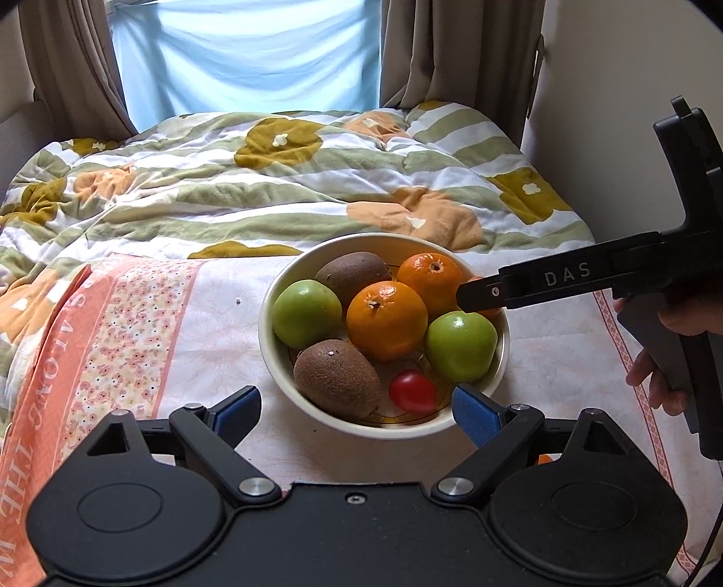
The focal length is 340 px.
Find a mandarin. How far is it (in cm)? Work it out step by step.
Position in the image: (387, 316)
Opposite edges: (359, 293), (414, 348)
Size in pixels = √((414 − 359)² + (348 − 293)²) = 78 px
Actual size ≈ 5.6 cm
Distance from the camera = focal length × actual size ÷ size in pixels = 340 × 5.6 ÷ 78 = 24.4 cm
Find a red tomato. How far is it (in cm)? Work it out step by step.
Position in the image: (412, 392)
Opposite edges: (396, 376), (432, 412)
Size in pixels = √((432 − 396)² + (412 − 376)²) = 51 px
Actual size ≈ 3.6 cm
Distance from the camera = focal length × actual size ÷ size in pixels = 340 × 3.6 ÷ 51 = 24.0 cm
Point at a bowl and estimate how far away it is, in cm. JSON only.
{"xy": [392, 247], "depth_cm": 31.9}
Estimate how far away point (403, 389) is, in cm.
22.5
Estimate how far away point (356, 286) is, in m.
0.27
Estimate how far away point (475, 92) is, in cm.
99.2
